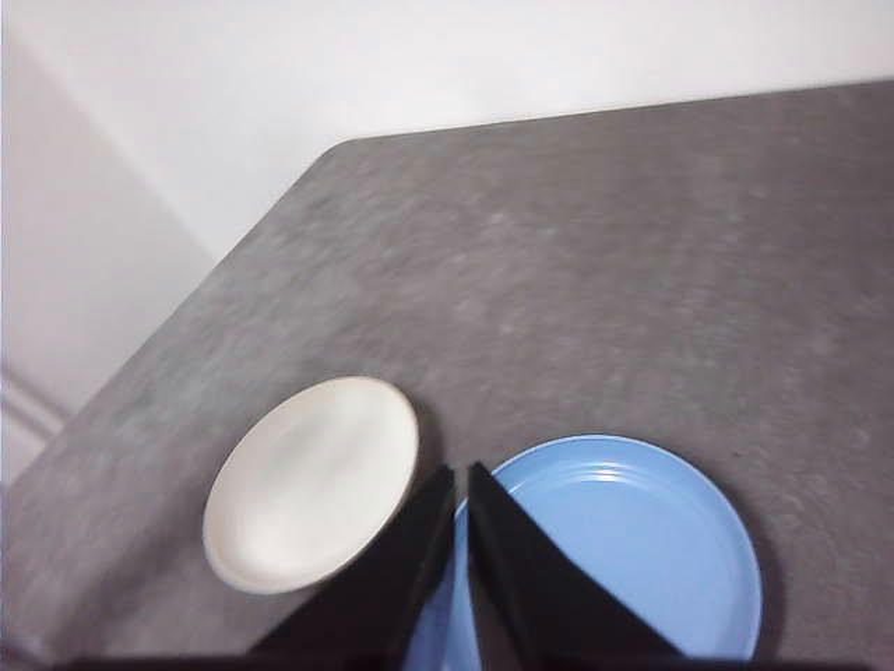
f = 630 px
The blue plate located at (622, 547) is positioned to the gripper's right.
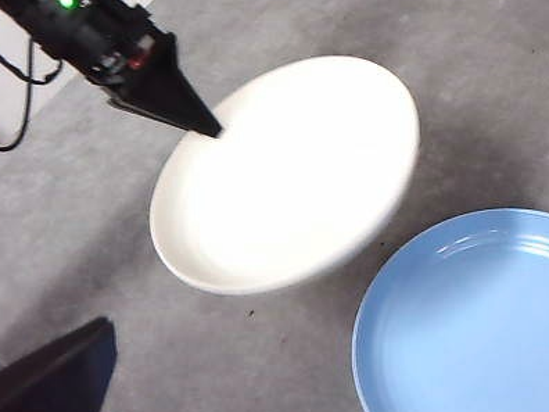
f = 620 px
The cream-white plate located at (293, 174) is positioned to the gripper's left.
